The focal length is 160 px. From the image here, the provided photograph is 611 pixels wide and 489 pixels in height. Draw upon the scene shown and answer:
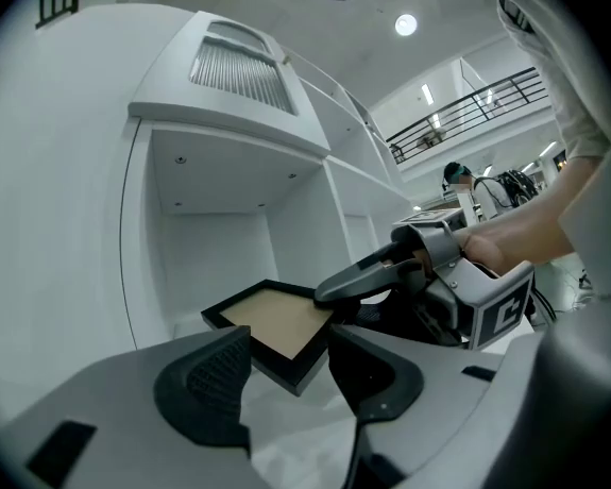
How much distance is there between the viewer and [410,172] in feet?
11.43

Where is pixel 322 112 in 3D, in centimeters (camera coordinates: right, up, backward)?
(6.7, 47.6, -48.8)

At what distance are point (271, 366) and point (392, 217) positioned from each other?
36.60 inches

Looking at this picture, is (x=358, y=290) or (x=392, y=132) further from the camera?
(x=392, y=132)

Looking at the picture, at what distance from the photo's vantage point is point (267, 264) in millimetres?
413

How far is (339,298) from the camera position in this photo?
0.494ft

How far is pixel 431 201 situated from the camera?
4.26m

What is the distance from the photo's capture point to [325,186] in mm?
277

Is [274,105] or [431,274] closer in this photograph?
[431,274]

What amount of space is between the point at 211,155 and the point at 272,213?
0.779 feet

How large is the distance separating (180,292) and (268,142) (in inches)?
12.65

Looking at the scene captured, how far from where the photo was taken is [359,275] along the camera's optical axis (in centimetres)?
14.5

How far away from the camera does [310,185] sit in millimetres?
302

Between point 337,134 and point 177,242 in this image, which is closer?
point 177,242

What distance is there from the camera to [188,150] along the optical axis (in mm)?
151

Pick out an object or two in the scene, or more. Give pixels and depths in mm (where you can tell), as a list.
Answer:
- mezzanine railing (464, 111)
- white shelf (215, 181): 230 mm

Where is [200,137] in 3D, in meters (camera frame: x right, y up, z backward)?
(-0.117, 0.123, -0.142)

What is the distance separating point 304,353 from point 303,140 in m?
0.27
